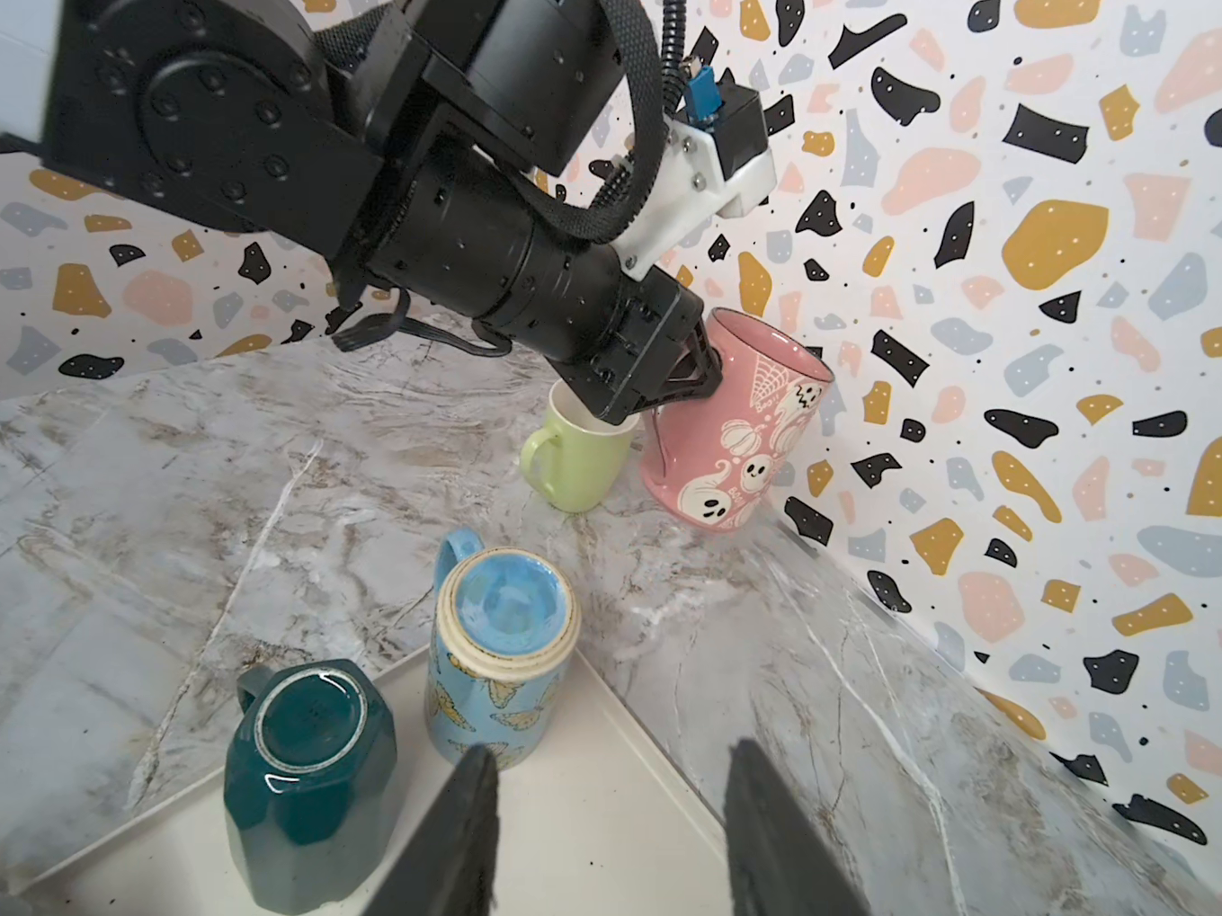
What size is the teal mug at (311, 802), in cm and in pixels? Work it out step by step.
Real size ≈ 12.1 cm
Opposite edges: (302, 665), (319, 904)
Apparent size = √((319 - 302)² + (904 - 665)²) = 240 px
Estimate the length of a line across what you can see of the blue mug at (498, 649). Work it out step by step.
Real size ≈ 7.6 cm
Opposite edges: (431, 645), (571, 655)
Apparent size = √((571 - 431)² + (655 - 645)²) = 140 px
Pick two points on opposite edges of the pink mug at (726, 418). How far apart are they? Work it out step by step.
Real size ≈ 13.3 cm
Opposite edges: (669, 510), (781, 332)
Apparent size = √((781 - 669)² + (510 - 332)²) = 210 px
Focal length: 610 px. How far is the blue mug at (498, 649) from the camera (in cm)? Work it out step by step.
Depth = focal length × real size / apparent size = 610 × 7.6 / 140 = 33.1 cm
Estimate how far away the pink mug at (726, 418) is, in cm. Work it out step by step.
Depth = focal length × real size / apparent size = 610 × 13.3 / 210 = 38.6 cm
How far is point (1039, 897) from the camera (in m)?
0.421
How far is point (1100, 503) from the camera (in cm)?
47.1
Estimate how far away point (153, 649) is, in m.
0.393
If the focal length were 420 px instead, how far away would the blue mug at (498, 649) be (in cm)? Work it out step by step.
Depth = focal length × real size / apparent size = 420 × 7.6 / 140 = 22.8 cm
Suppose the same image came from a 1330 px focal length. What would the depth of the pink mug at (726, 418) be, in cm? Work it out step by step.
Depth = focal length × real size / apparent size = 1330 × 13.3 / 210 = 84.2 cm
